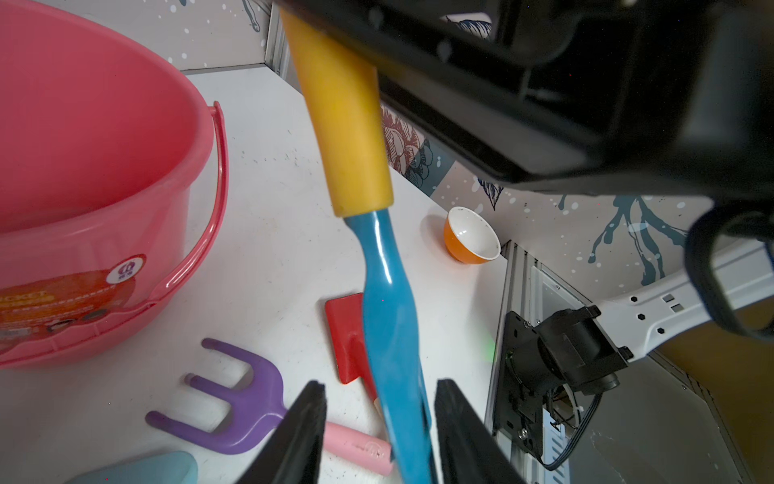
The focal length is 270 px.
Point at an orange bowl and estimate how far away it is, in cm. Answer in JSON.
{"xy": [469, 253], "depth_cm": 47.4}
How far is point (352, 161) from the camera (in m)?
0.069
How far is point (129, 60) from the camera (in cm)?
21.4
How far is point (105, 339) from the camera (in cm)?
20.1
